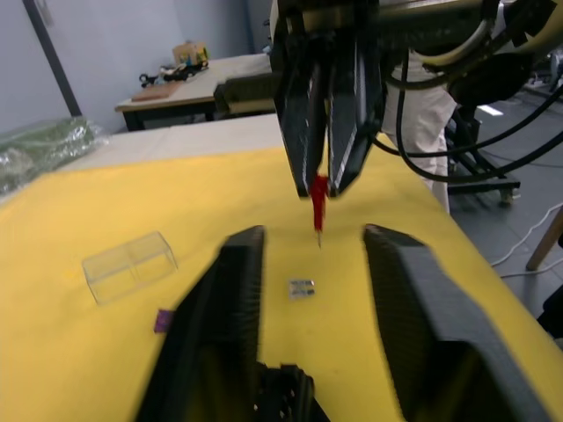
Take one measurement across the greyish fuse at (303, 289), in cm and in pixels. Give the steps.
True size ≈ 1.8 cm
Edge pixels: (288, 289), (314, 289)
Size in pixels = 314 - 288 = 26 px
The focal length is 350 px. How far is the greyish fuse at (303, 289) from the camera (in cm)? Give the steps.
Depth = focal length × true size / size in pixels = 350 × 1.8 / 26 = 24.2 cm
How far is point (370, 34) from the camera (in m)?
0.13
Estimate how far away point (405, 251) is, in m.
0.07
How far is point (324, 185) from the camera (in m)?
0.10
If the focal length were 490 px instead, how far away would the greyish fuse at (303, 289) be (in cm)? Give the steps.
Depth = focal length × true size / size in pixels = 490 × 1.8 / 26 = 33.9 cm
